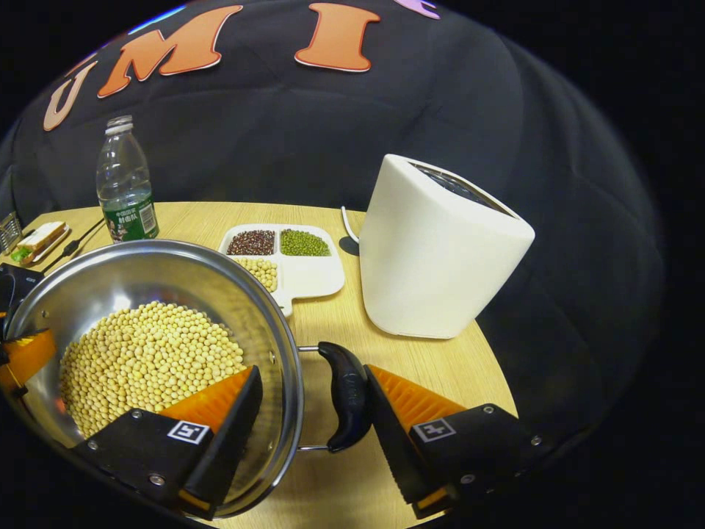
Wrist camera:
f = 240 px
Measured from the camera, the closer of pixel (x=191, y=409) and pixel (x=209, y=217) is pixel (x=191, y=409).
Measured from the camera, the closer of pixel (x=360, y=415) and pixel (x=369, y=288) is pixel (x=360, y=415).
Measured from the camera, the closer of pixel (x=369, y=207) and pixel (x=377, y=281) is pixel (x=377, y=281).
As the crow flies, pixel (x=369, y=207) to pixel (x=360, y=415) is 0.310 meters.
The actual distance between pixel (x=503, y=200) and pixel (x=191, y=409) is close to 0.884 meters.
The distance of pixel (x=369, y=288) from pixel (x=209, y=217) is about 0.325 meters.
The distance between the camera and pixel (x=503, y=200) comes out to 0.645 meters.
